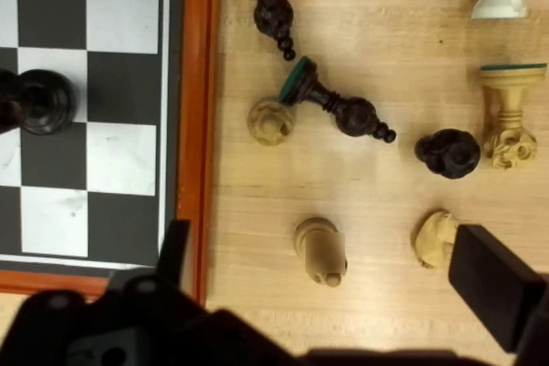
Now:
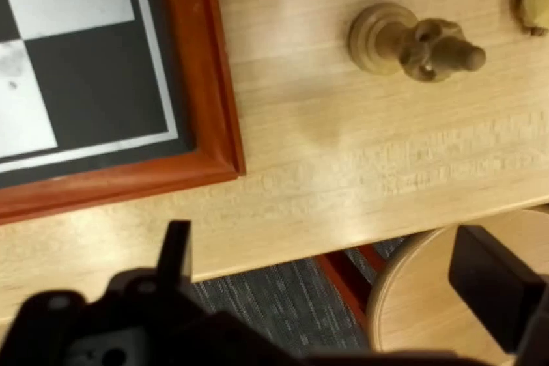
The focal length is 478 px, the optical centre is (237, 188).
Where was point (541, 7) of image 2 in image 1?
[426, 250]
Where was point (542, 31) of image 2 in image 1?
[428, 265]
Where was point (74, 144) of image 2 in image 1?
[97, 258]
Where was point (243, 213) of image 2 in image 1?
hidden
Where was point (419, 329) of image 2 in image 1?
out of view
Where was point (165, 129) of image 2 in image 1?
hidden
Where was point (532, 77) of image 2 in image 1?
[424, 294]
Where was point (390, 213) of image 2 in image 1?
hidden
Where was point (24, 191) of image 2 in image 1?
[58, 278]
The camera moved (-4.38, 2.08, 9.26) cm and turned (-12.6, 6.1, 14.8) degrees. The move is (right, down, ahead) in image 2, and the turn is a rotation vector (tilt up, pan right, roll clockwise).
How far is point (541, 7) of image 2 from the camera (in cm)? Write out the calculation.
Match in image 1: (426, 250)
Lens distortion: small
With the camera's turn undone = (426, 250) rotated by (12.6, -6.1, -14.8) degrees = (366, 103)
Parallax in x = 366 - 541 = -175 px
Pixels from centre = 366 - 237 = 129 px
Depth = (focal length × move right - pixels from centre × move ahead) / parallax = (478 × (-4.38) - 129 × 9.26) / (-175) = (-2093.64 - 1194.54) / (-175) = -3288.18 / (-175) = 18.8 cm
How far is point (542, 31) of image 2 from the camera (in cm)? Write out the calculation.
Match in image 1: (428, 265)
Lens distortion: small
With the camera's turn undone = (428, 265) rotated by (12.6, -6.1, -14.8) degrees = (371, 116)
Parallax in x = 371 - 542 = -171 px
Pixels from centre = 371 - 237 = 134 px
Depth = (focal length × move right - pixels from centre × move ahead) / parallax = (478 × (-4.38) - 134 × 9.26) / (-171) = (-2093.64 - 1240.84) / (-171) = -3334.48 / (-171) = 19.5 cm
